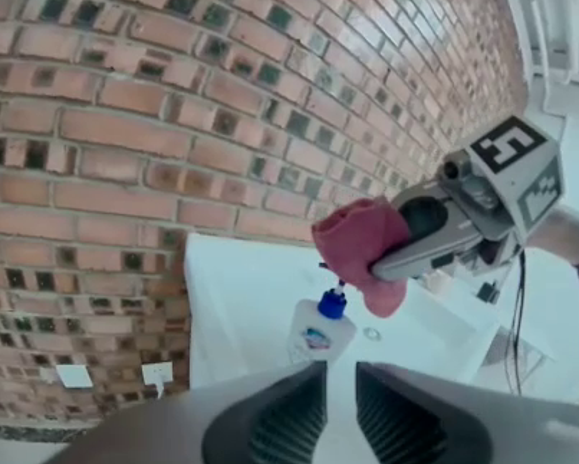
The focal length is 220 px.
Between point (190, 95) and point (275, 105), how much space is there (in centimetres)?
16.5

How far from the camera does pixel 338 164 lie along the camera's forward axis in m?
0.56

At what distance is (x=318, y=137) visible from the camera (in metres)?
0.51

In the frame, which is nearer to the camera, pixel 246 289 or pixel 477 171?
pixel 477 171

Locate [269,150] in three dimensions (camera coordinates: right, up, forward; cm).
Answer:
(-4.7, 17.7, 47.1)

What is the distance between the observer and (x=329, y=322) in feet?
0.71

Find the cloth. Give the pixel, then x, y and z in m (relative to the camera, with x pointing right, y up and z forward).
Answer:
(358,252), at (0.059, -0.017, 0.178)

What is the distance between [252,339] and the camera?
0.31 m

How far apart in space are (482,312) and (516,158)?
42.70 inches

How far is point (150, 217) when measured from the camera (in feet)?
1.37

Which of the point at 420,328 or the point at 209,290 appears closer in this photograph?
the point at 209,290

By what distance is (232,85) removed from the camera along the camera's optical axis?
387mm

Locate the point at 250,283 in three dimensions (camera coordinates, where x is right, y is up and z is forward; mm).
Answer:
(-83, -106, 448)

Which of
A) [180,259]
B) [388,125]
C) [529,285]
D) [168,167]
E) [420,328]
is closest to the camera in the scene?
[168,167]

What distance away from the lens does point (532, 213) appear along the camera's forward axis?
0.340ft

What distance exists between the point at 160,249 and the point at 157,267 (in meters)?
0.04

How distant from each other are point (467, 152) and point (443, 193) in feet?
0.15

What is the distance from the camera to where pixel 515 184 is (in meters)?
0.10

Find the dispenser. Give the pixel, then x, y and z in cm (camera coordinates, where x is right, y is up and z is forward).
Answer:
[315, 328], at (2.5, -10.5, 22.0)
